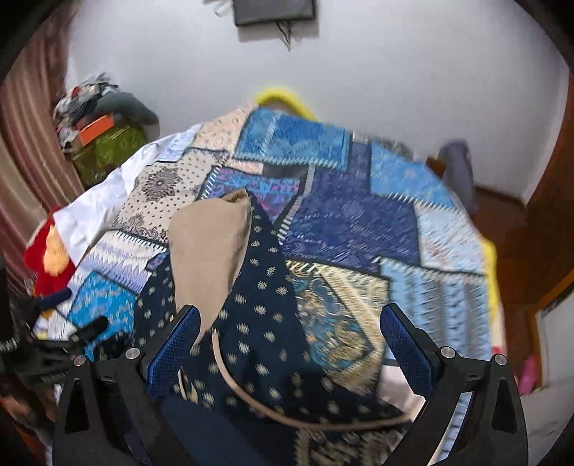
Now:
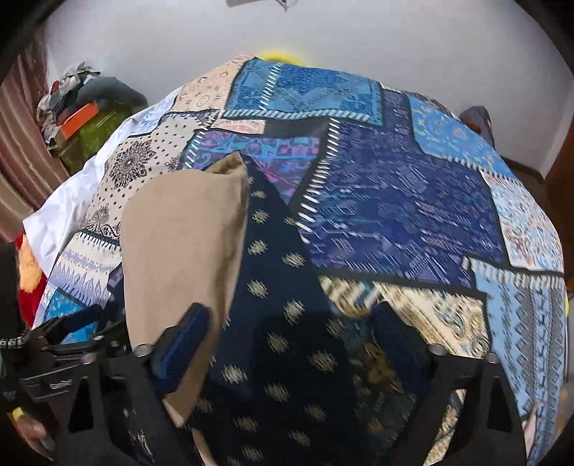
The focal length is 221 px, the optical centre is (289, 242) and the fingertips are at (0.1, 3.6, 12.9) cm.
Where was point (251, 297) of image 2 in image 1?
[251, 265]
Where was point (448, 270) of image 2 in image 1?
[362, 262]
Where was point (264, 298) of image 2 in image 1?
[257, 266]
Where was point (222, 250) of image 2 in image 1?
[236, 245]
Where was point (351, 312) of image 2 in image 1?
[299, 274]
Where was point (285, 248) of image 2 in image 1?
[269, 245]
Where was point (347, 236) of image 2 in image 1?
[302, 241]
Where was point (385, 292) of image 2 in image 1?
[319, 267]
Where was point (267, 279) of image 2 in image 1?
[259, 258]
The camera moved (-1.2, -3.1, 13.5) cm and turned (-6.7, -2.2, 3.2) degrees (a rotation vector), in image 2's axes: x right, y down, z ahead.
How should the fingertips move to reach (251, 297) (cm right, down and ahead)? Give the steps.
In image 1: (251, 265)
Lens distortion: small
Without the rotation = (251, 265) rotated by (6.7, 2.2, -3.2) degrees = (260, 241)
Parallax in y = 241 - 297 = -56 px
Pixels from centre = 241 - 242 = -1 px
Depth = (focal length * move down - pixels from centre * move ahead) / parallax = (221 * (-3.1) - (-1) * 13.5) / (-56) = (-685.1 - (-13.5)) / (-56) = -671.6 / (-56) = 12.0 cm
Right of the camera = (x - centre x) * depth / focal length = (251 - 289) * 12.0 / 221 = -2.1 cm
Down from the camera = (y - centre y) * depth / focal length = (297 - 242) * 12.0 / 221 = 3.0 cm
Offset = (right, down, depth) - fingertips = (-2.1, 3.0, 12.0) - (0.1, 3.6, 12.9) = (-2.2, -0.6, -0.9) cm
Between the fingers? maybe
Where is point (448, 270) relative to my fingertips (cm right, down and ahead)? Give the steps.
In image 1: (362, 262)
Lens distortion: too large to triangulate
Estimated depth ≈ 12.6 cm
Right of the camera ≈ 11.3 cm
Down from the camera ≈ 2.0 cm
Offset = (right, down, depth) - fingertips = (11.3, 2.0, 12.6) - (0.1, 3.6, 12.9) = (11.2, -1.6, -0.3) cm
Between the fingers? no
